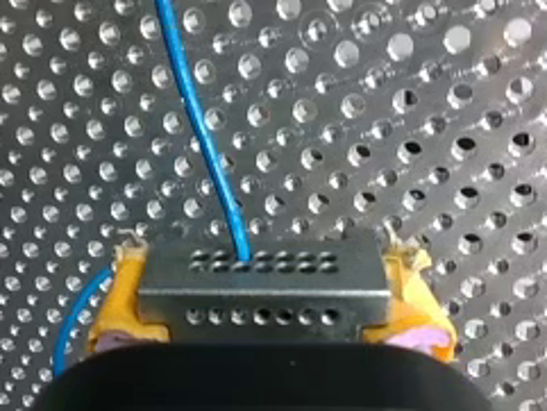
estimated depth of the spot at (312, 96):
299 millimeters
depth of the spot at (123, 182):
349 millimeters
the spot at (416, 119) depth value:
288 millimeters
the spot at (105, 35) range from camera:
322 millimeters
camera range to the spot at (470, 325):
317 millimeters
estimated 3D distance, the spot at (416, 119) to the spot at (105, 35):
148 millimeters
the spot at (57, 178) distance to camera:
361 millimeters
